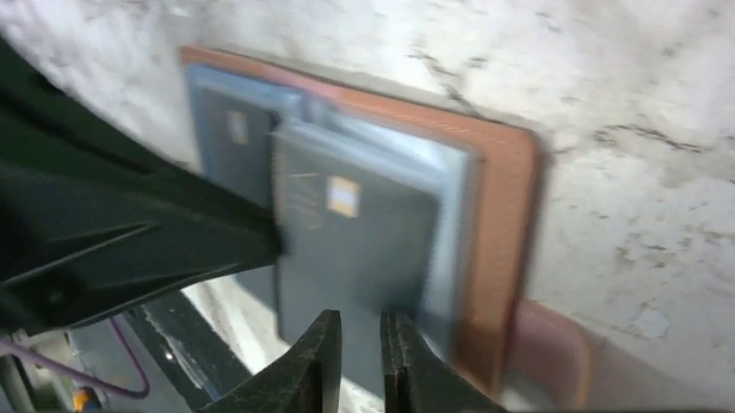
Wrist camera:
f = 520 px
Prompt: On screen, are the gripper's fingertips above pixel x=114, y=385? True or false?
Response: True.

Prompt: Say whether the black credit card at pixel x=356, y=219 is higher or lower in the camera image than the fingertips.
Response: The black credit card at pixel x=356, y=219 is higher in the camera image.

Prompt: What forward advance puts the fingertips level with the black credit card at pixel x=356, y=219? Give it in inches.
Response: Something like 0.7 in.

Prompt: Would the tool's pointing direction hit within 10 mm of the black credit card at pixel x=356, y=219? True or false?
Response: False.

